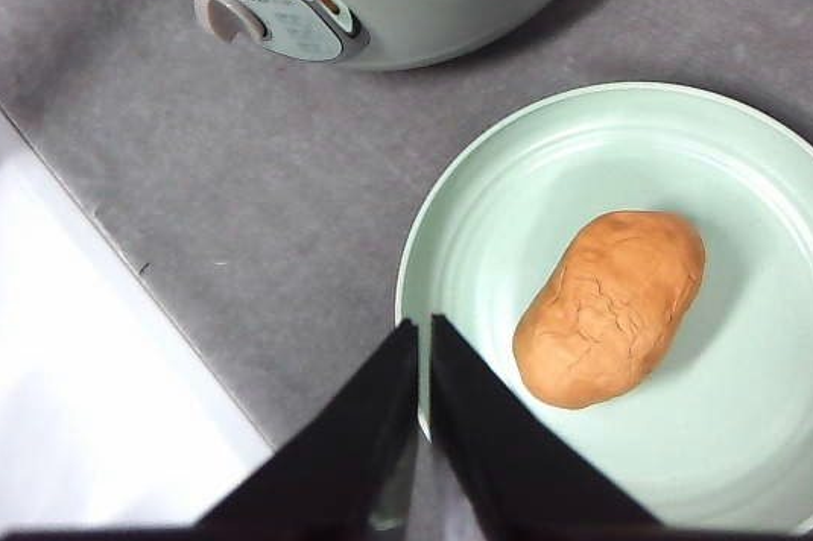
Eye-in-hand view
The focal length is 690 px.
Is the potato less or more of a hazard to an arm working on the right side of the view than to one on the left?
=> more
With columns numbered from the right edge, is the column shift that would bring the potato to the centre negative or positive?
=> positive
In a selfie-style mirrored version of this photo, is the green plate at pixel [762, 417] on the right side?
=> no
